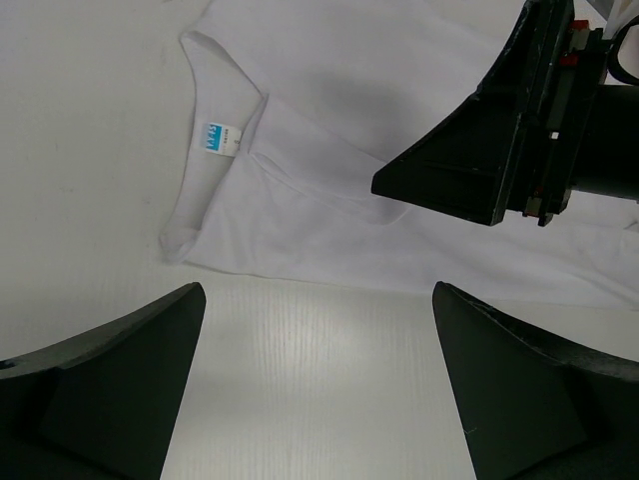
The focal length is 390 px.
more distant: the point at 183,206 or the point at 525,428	The point at 183,206.
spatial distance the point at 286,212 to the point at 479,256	8.0 in.
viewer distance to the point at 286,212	12.9 in.
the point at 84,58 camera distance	11.8 in.
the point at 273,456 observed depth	11.3 in.
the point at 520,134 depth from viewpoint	7.1 in.
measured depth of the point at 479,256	15.5 in.
